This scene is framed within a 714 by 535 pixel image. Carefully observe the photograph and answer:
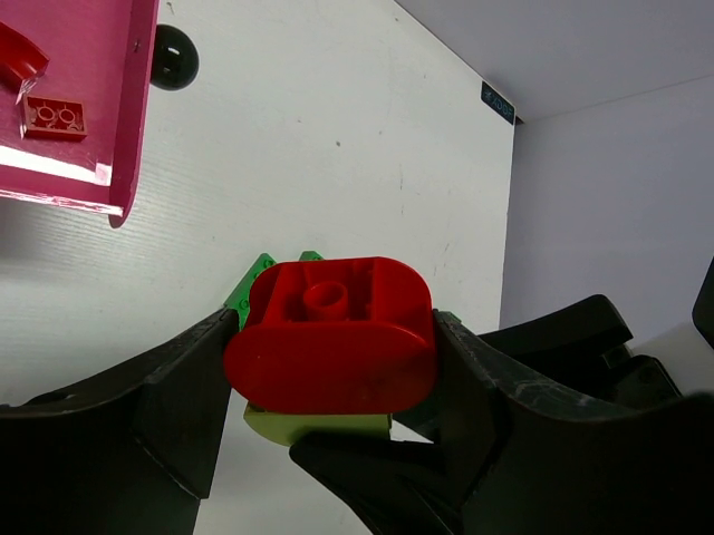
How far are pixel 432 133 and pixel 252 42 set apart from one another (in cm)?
28.6

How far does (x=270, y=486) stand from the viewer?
43.9 cm

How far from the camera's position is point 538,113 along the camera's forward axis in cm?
78.7

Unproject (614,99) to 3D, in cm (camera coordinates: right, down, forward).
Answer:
(43.8, -28.4, 71.4)

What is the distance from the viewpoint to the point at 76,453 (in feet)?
0.204

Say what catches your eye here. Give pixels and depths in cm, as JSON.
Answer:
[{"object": "red brick", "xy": [329, 334], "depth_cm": 11.5}]

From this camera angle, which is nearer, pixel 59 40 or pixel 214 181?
pixel 59 40

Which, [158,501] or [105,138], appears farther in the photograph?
[105,138]

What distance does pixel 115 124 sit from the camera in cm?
21.8

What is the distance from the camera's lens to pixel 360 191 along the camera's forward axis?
522mm

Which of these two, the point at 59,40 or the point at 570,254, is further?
the point at 570,254

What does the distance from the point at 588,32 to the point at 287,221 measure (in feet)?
1.583

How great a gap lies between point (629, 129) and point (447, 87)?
31.3cm

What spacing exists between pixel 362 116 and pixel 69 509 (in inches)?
20.17

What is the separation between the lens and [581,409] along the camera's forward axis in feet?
0.218

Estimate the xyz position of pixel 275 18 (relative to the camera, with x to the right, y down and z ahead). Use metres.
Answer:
(-0.075, -0.257, 0.441)

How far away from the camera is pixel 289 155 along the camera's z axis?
454mm

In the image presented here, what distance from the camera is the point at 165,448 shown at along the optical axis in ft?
0.298
